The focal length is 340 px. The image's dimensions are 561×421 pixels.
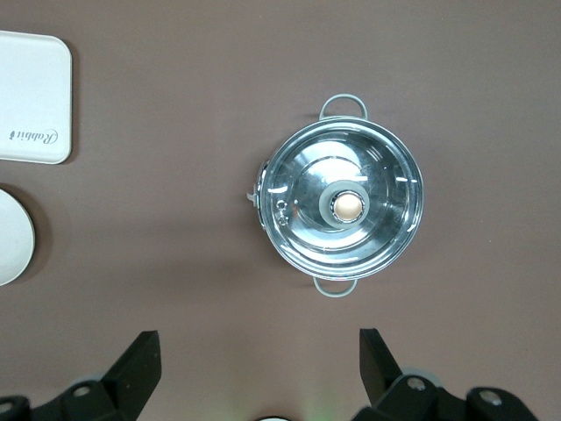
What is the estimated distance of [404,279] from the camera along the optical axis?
65.0cm

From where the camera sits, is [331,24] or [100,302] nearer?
[331,24]

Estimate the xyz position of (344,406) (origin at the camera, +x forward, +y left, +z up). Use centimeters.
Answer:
(69.0, -12.6, -39.9)

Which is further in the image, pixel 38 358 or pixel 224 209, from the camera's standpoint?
pixel 38 358

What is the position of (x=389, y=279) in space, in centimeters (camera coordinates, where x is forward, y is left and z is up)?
(65.0, -20.5, -12.9)

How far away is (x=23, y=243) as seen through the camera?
2.106ft

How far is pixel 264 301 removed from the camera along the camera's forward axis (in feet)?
2.162

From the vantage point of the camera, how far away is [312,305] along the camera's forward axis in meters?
0.659

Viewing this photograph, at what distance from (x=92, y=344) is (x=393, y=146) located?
67.6 cm

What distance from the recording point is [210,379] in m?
0.684

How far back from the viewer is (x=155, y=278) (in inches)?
25.75

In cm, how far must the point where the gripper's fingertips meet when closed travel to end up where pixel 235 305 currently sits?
51.8

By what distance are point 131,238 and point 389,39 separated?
1.942ft

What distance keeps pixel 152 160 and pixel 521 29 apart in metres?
0.692

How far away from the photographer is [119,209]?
2.084ft

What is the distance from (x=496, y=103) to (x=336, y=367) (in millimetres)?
581

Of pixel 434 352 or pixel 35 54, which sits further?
pixel 434 352

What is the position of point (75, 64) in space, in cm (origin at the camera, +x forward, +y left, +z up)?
(59.8, 36.8, 26.2)

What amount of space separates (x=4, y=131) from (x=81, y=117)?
143 mm

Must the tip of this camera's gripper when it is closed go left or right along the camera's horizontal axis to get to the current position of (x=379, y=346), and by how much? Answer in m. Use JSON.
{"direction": "right", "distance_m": 0.047}

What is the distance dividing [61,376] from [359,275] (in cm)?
63.9

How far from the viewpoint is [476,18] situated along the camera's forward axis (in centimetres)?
58.1

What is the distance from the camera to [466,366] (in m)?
0.675

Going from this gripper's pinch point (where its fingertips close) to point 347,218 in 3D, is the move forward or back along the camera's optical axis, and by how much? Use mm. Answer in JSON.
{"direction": "forward", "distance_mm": 285}

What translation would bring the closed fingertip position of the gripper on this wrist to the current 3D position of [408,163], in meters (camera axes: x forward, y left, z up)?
(0.333, -0.196, 0.131)
